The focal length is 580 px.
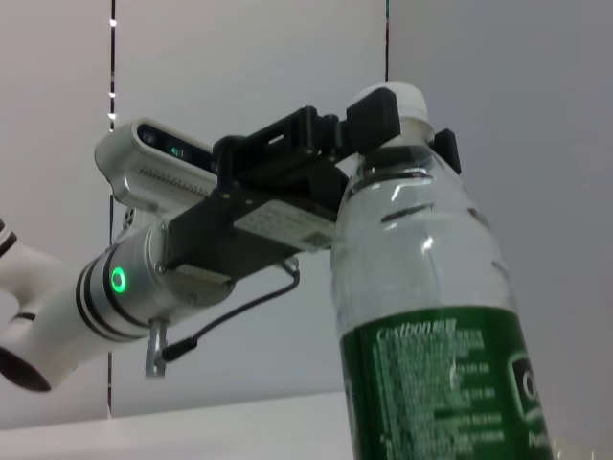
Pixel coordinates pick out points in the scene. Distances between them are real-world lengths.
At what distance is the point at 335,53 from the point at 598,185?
1.467ft

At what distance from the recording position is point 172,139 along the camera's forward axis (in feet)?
0.983

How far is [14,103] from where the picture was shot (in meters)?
0.725

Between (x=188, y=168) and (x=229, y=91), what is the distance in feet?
1.789

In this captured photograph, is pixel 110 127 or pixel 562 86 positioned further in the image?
pixel 110 127

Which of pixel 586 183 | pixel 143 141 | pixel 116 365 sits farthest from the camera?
pixel 116 365

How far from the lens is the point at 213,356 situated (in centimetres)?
82.3

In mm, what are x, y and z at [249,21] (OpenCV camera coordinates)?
(-90, -297, 828)

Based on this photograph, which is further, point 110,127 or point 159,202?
point 110,127

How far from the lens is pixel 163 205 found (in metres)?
0.316

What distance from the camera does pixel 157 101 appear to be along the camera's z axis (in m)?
0.785

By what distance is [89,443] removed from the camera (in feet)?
2.104

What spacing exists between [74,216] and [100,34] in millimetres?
237

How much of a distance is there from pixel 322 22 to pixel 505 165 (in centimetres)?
36.2

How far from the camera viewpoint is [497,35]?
2.295 feet

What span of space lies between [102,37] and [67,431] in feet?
1.609

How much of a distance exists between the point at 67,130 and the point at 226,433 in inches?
16.80

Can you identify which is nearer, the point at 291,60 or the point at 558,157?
the point at 558,157

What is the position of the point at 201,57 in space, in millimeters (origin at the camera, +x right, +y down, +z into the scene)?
(-153, -239, 804)

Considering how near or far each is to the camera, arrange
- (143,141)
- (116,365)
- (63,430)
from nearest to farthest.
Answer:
(143,141) < (63,430) < (116,365)

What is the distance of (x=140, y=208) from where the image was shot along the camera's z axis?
31.8 cm

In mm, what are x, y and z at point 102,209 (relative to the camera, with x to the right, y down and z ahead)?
(-275, -28, 765)

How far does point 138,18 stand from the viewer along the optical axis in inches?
30.50
